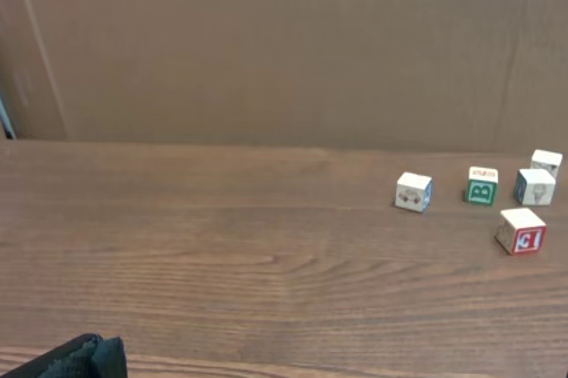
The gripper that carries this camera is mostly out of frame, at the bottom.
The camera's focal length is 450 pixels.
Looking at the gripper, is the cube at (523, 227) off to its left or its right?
Easy: right.
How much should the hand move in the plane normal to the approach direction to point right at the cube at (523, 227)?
Go 0.170 meters to the right and 0.121 meters down.
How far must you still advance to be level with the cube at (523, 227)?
Close to 0.275 meters.
